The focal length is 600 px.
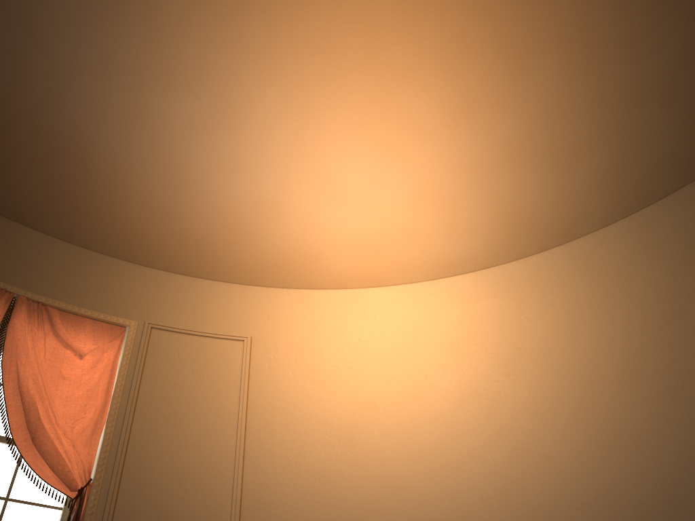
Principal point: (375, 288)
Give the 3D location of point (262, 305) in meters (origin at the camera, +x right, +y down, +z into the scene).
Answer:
(-0.83, 0.13, 4.41)

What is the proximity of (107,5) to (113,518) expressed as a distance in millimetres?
2591

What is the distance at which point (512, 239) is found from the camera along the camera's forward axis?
438cm

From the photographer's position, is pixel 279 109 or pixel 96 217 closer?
pixel 279 109

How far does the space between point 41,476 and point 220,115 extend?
216cm

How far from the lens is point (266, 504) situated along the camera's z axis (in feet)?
11.3

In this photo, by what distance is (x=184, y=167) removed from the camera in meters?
3.68

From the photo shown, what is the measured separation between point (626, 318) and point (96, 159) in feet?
11.3

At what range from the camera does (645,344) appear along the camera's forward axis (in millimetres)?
3728

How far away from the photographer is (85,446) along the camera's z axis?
3.33 m

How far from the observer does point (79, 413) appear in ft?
11.2

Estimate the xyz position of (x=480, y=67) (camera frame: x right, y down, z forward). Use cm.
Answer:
(58, -123, 334)

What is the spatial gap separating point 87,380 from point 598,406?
305 cm

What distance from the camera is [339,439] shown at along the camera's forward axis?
12.4 ft

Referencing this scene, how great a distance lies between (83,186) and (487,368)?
9.28 feet

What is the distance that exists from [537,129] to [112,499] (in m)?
3.21

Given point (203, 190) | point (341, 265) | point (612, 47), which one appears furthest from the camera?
point (341, 265)

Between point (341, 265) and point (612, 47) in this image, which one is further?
point (341, 265)

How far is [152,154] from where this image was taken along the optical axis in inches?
141

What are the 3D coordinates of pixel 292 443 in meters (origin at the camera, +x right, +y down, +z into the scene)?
(-0.51, 0.96, 3.73)

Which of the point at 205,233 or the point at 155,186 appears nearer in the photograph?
the point at 155,186

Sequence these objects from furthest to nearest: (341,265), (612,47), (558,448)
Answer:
(341,265) → (558,448) → (612,47)

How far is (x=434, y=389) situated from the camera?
4.01 metres
